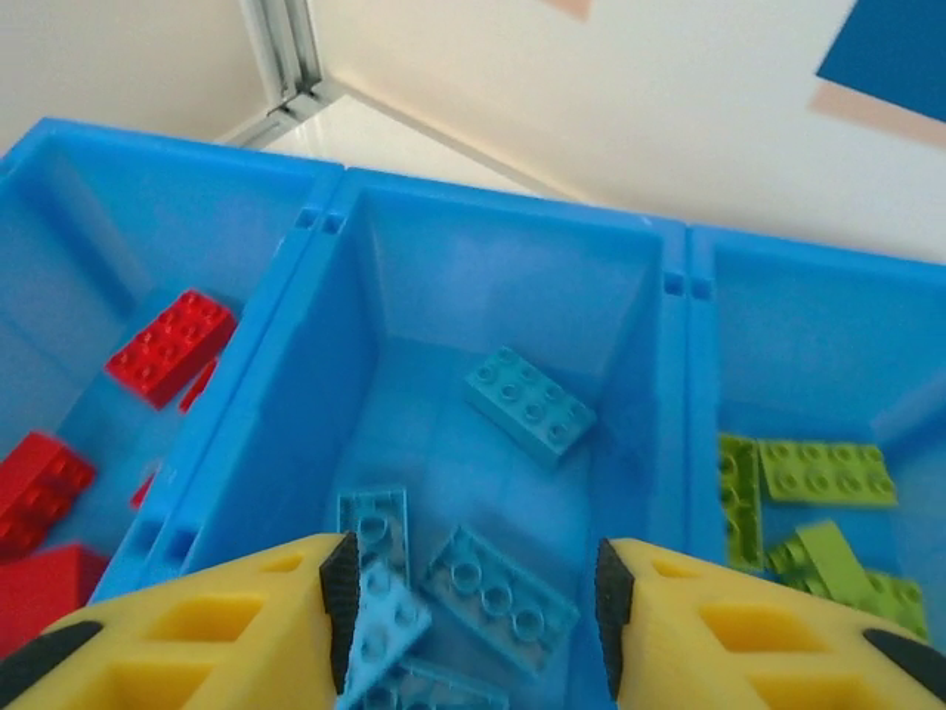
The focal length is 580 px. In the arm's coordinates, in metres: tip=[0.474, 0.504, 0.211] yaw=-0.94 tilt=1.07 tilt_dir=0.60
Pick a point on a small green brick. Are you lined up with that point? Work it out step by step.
Small green brick: at (806, 472)
Going straight down, the gripper lands at: (457, 675)
Error right in the image ≈ 0.176 m
Error up in the image ≈ 0.093 m
Image right, in the arm's axes = (cos(yaw), sin(yaw)) = (cos(-0.94), sin(-0.94)) = (0.590, -0.808)
Image up, in the arm's axes = (-sin(yaw), cos(yaw)) = (0.808, 0.590)
Move = error right × image right + error up × image up = 0.176 × (0.590, -0.808) + 0.093 × (0.808, 0.590) = (0.179, -0.087) m
Goal = tip + move = (0.474, 0.504) + (0.179, -0.087) = (0.653, 0.417) m
Distance to move = √(0.179² + (-0.087)²) = 0.199 m
Lined up (within 0.02 m)? 0.199 ≥ 0.02, so no
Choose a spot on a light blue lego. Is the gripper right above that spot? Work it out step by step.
Light blue lego: at (507, 388)
Going straight down, the gripper lands at: (457, 675)
Error right in the image ≈ 0.024 m
Error up in the image ≈ 0.133 m
Image right, in the arm's axes = (cos(yaw), sin(yaw)) = (cos(-0.94), sin(-0.94)) = (0.590, -0.808)
Image up, in the arm's axes = (-sin(yaw), cos(yaw)) = (0.808, 0.590)
Move = error right × image right + error up × image up = 0.024 × (0.590, -0.808) + 0.133 × (0.808, 0.590) = (0.122, 0.059) m
Goal = tip + move = (0.474, 0.504) + (0.122, 0.059) = (0.596, 0.563) m
Distance to move = √(0.122² + 0.059²) = 0.136 m
Lined up (within 0.02 m)? 0.136 ≥ 0.02, so no
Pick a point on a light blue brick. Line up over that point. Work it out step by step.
Light blue brick: at (373, 511)
Going straight down, the gripper lands at: (457, 675)
Error right in the image ≈ -0.040 m
Error up in the image ≈ 0.066 m
Image right, in the arm's axes = (cos(yaw), sin(yaw)) = (cos(-0.94), sin(-0.94)) = (0.590, -0.808)
Image up, in the arm's axes = (-sin(yaw), cos(yaw)) = (0.808, 0.590)
Move = error right × image right + error up × image up = -0.040 × (0.590, -0.808) + 0.066 × (0.808, 0.590) = (0.030, 0.071) m
Goal = tip + move = (0.474, 0.504) + (0.030, 0.071) = (0.504, 0.575) m
Distance to move = √(0.030² + 0.071²) = 0.077 m
Lined up to begin with (within 0.02 m)? 0.077 ≥ 0.02, so no
